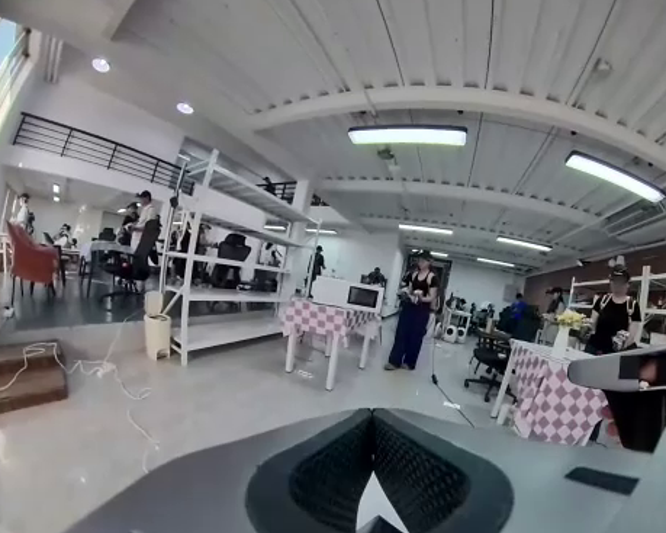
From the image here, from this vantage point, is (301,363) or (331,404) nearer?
(331,404)

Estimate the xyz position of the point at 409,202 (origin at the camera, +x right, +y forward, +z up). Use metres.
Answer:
(1.511, 4.251, 1.332)

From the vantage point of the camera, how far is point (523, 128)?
1.584 meters

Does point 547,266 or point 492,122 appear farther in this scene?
point 547,266

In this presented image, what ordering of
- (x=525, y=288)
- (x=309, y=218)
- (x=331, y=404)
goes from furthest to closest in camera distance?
1. (x=525, y=288)
2. (x=309, y=218)
3. (x=331, y=404)

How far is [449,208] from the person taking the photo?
13.032 ft

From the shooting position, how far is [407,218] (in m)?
4.836

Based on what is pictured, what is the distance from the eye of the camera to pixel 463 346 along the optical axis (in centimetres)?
409.7

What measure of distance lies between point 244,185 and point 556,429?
3.287m

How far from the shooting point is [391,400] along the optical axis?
1702 mm

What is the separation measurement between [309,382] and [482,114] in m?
3.095

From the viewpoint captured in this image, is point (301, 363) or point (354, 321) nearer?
point (354, 321)

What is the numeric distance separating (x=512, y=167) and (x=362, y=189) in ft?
7.884

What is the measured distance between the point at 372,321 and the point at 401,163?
2.357 m

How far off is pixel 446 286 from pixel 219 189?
4598mm

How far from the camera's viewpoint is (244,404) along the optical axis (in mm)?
1373

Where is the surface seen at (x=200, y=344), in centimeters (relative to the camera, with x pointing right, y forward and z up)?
(-128.6, 189.4, -69.8)

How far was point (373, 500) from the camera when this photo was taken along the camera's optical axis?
665mm

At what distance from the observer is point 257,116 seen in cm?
254.8

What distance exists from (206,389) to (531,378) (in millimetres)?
2321

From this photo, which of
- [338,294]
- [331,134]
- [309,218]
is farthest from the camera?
[309,218]

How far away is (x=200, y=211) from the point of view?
184.9cm

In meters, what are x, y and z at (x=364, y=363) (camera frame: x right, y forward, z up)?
(0.350, 2.331, -1.118)
